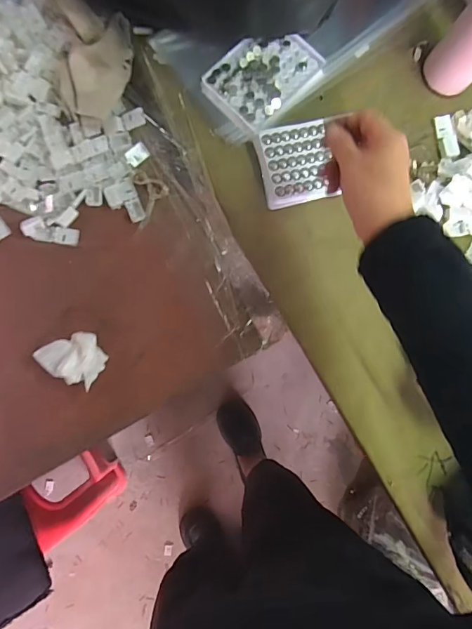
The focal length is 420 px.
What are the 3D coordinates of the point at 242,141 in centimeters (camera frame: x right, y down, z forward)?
(0.8, -20.9, 50.7)

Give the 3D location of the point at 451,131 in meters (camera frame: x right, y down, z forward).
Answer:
(0.272, -0.230, 0.529)

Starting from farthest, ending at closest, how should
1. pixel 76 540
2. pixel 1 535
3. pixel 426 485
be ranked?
1. pixel 76 540
2. pixel 1 535
3. pixel 426 485

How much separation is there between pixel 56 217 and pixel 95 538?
38.53 inches

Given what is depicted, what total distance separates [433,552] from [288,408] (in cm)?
74.9

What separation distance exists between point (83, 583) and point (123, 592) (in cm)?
11.3

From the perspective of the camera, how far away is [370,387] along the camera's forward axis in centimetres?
49.8

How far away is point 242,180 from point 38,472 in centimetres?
42.5

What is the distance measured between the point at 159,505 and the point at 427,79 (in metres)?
1.15

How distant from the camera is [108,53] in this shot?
47.1cm

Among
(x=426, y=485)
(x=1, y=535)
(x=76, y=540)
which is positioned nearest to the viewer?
(x=426, y=485)

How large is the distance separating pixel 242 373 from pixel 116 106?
2.854 feet

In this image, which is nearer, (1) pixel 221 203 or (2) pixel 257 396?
(1) pixel 221 203

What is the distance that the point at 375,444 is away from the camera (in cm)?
49.4

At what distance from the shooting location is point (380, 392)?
1.636 feet

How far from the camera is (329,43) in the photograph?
21.40 inches

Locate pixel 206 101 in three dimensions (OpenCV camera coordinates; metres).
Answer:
(-0.035, -0.257, 0.507)

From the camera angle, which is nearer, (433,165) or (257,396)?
(433,165)

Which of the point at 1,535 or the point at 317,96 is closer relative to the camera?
the point at 317,96

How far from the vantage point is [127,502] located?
1.17 meters

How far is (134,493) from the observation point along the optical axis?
1.18 metres

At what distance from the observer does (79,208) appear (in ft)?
1.71

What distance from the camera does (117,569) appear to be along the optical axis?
1.18 metres
